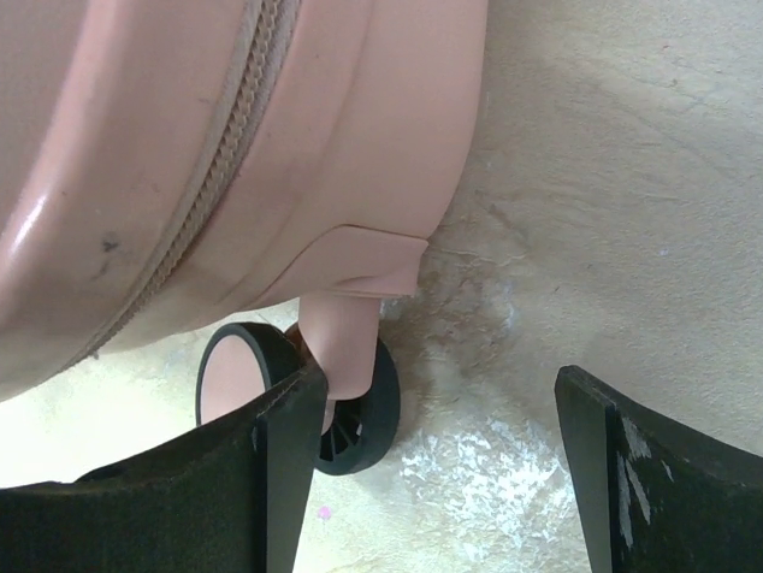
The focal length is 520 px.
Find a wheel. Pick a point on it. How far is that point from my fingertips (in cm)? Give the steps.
Where the fingertips would meet: at (440, 388), depth ≈ 14.8 cm
Wheel: at (356, 442), depth ≈ 17.4 cm
Ahead = object depth - fingertip depth = 17.4 - 14.8 = 2.6 cm
Right of the fingertips ≈ -2.8 cm
Down from the fingertips ≈ 2.2 cm
Straight-line distance = sqrt(ahead^2 + right^2 + down^2) = sqrt(2.6^2 + (-2.8)^2 + 2.2^2) = 4.4 cm
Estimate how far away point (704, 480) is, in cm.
6.7
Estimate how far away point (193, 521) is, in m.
0.072
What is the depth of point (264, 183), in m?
0.088
